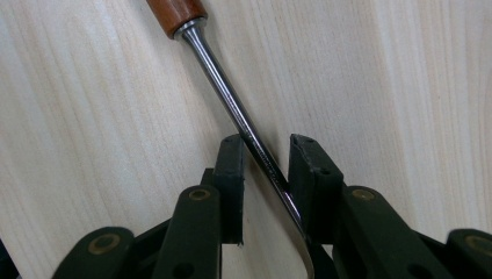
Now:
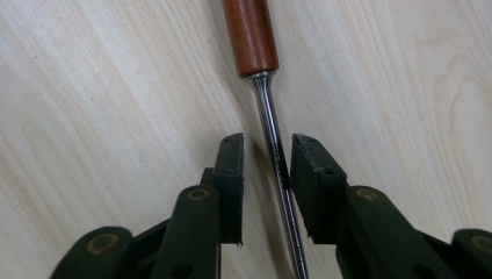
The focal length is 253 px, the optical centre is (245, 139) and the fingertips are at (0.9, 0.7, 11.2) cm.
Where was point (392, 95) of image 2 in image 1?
[445, 71]
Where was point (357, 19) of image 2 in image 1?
out of view
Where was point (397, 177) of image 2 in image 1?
[432, 169]
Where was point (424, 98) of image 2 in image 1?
[477, 81]
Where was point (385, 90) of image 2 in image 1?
[439, 64]
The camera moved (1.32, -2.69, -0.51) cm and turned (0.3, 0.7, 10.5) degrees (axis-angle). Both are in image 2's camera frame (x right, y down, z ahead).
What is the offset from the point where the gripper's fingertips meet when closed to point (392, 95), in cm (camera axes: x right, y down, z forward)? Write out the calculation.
In image 1: (445, 71)
Lens distortion: small
Without the rotation = (445, 71) rotated by (-0.3, -0.7, -10.5) degrees = (424, 38)
Shift in y = 38 - 95 = -57 px
Pixels from centre = 38 - 139 = -101 px
Depth = (focal length * move down - pixels from centre * move ahead) / shift = (253 * (-2.69) - (-101) * (-0.51)) / (-57) = (-680.57 - 51.51) / (-57) = -732.08 / (-57) = 12.8 cm
Right of the camera = (x - centre x) * depth / focal length = (392 - 245) * 12.8 / 253 = 7.4 cm
Down from the camera = (y - centre y) * depth / focal length = (95 - 139) * 12.8 / 253 = -2.2 cm
From the fingertips = (right, down, depth) - fingertips = (7.4, -2.2, 12.8) - (0.9, 0.7, 11.2) = (6.5, -2.9, 1.6) cm
Between the fingers? no
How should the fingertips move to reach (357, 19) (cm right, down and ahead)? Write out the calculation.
In image 1: out of view, so can't triangulate
Depth ≈ 12.0 cm
Right of the camera = (x - centre x) * depth / focal length = (357 - 245) * 12.0 / 253 = 5.3 cm
Down from the camera = (y - centre y) * depth / focal length = (19 - 139) * 12.0 / 253 = -5.7 cm
From the fingertips = (right, down, depth) - fingertips = (5.3, -5.7, 12.0) - (0.9, 0.7, 11.2) = (4.4, -6.4, 0.8) cm
Between the fingers? no
